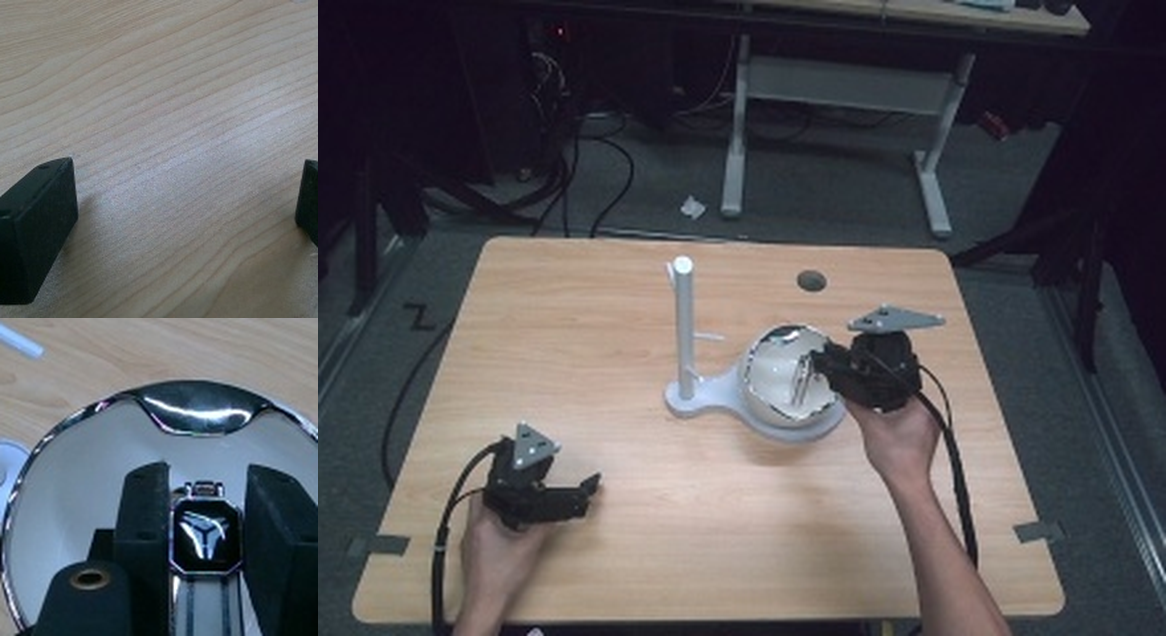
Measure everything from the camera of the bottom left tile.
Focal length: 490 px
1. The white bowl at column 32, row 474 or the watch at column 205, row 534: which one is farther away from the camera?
the white bowl
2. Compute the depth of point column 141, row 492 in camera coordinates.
0.094 m
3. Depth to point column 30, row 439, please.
0.320 m
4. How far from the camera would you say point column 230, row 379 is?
0.346 m
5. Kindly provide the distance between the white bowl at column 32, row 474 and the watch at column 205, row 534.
0.099 m
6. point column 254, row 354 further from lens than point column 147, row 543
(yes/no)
yes
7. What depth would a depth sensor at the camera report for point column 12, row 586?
0.164 m
